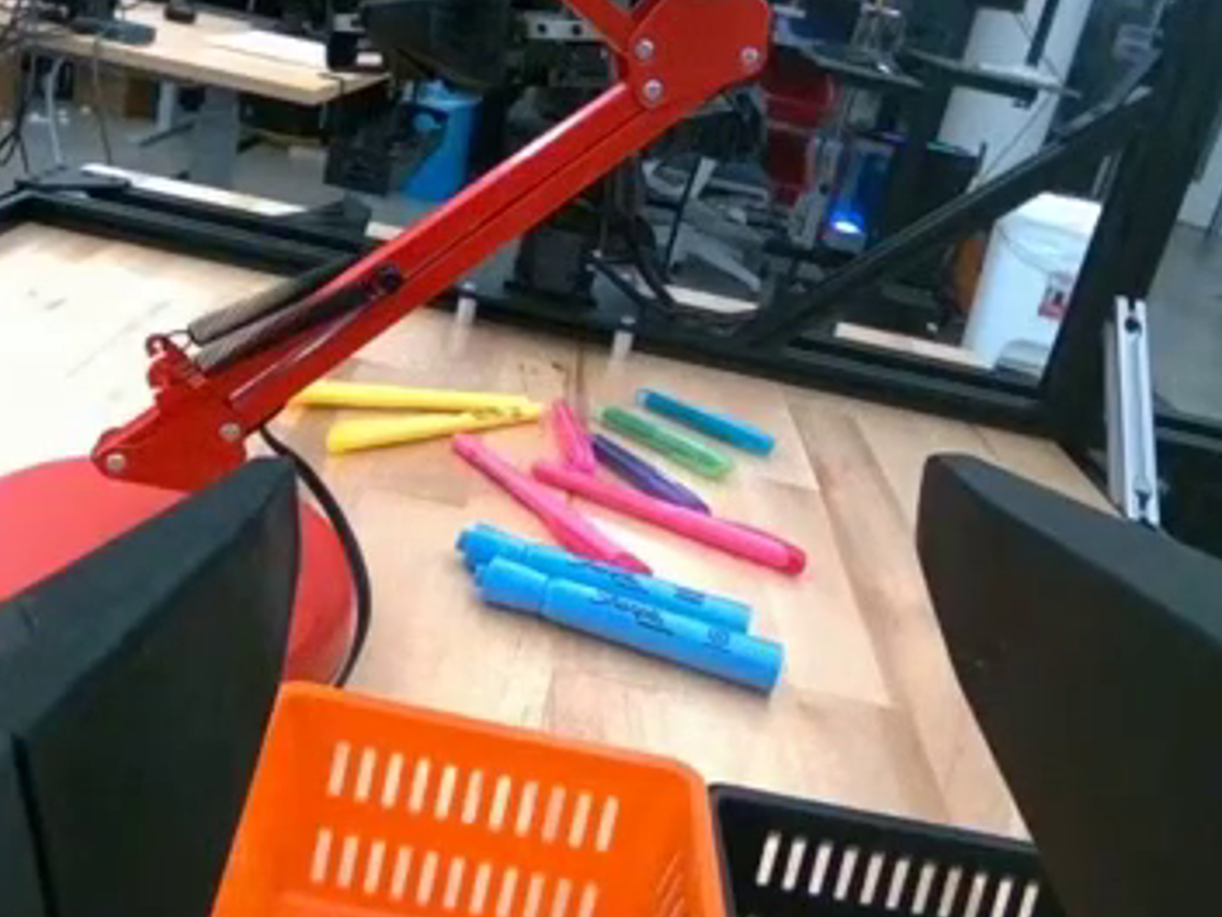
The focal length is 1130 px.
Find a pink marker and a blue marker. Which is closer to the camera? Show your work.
Pink marker: at (713, 533), depth ≈ 52.5 cm
Blue marker: at (713, 651), depth ≈ 42.2 cm
Comparison: 42.2 < 52.5
Answer: blue marker
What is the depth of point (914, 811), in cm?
37.7
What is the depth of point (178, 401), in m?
0.366
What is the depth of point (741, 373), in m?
0.761
